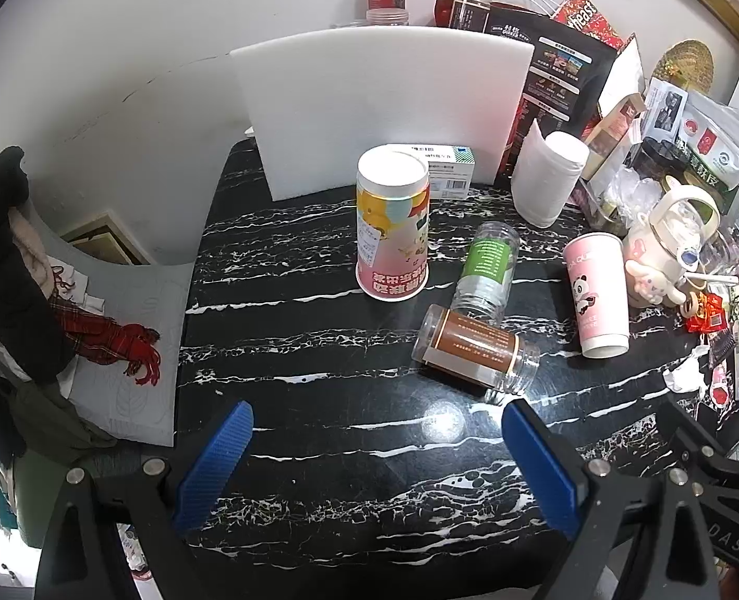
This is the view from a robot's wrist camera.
Input: Locate the white foam board and estimate the distance from the camera (m). Don't guess: give None if it isn't shown.
Output: (379, 107), 0.360m
Input: Is point (361, 561) less than 0.5m away from where the picture was taken?
Output: yes
Input: What is the depth value of the pink panda cup? I need it in m. Use a full sentence. Don't guess: give None if it isn't shown.
Output: Measured from the camera, the pink panda cup is 0.301m away.
Input: Give me the direct distance from the balloon-print paper cup near (392, 232) to point (386, 237). I need it in m. Use a full sentence. Don't guess: give None if it isn't shown.
Output: The actual distance between the balloon-print paper cup near (392, 232) and point (386, 237) is close to 0.009m.
Input: How far away from the viewer does the black marble table near (332, 440) sit? I need it in m. Use a full sentence. Don't guess: give None if it isn't shown.
Output: The distance from the camera to the black marble table near (332, 440) comes out to 0.306m.
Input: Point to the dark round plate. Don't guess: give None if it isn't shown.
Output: None
